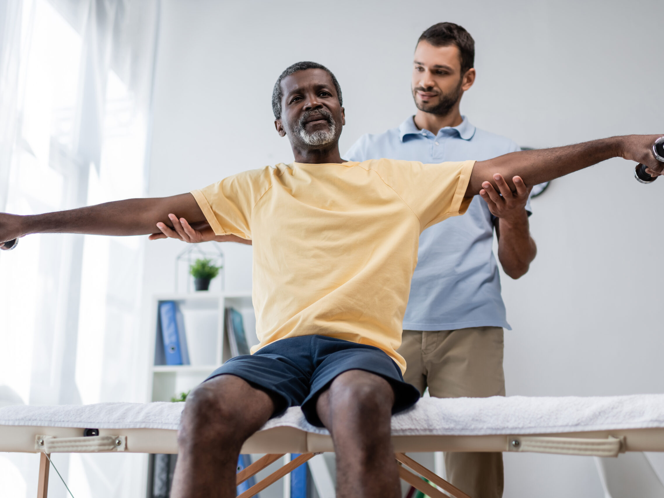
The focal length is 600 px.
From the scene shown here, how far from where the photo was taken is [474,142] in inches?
73.7

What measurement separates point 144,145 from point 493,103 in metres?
1.66

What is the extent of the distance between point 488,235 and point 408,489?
1.12 meters

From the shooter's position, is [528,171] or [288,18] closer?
[528,171]

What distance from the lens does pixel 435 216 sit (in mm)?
1376

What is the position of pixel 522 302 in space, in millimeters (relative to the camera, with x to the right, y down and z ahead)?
(793, 224, 2506)

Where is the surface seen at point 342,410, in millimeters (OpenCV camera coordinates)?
(16, 252, 936)

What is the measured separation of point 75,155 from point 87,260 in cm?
42

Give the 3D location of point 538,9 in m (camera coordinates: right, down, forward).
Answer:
(0.94, -1.09, 2.74)

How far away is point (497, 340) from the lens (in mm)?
1680

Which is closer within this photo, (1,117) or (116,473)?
(1,117)

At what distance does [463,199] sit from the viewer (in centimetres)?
137

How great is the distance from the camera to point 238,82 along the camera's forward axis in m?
2.99

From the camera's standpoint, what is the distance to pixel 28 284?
6.68 ft

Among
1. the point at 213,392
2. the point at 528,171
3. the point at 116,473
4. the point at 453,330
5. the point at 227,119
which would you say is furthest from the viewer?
the point at 227,119

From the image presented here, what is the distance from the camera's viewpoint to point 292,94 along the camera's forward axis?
4.92 feet

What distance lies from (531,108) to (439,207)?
60.4 inches

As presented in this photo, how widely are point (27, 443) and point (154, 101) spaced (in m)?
2.21

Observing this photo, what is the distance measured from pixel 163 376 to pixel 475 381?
1.49 meters

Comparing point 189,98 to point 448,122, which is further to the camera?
point 189,98

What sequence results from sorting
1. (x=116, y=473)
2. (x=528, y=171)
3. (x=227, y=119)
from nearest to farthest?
(x=528, y=171), (x=116, y=473), (x=227, y=119)

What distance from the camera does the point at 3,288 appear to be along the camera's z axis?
1.92 meters

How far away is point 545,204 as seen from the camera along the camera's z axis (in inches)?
101
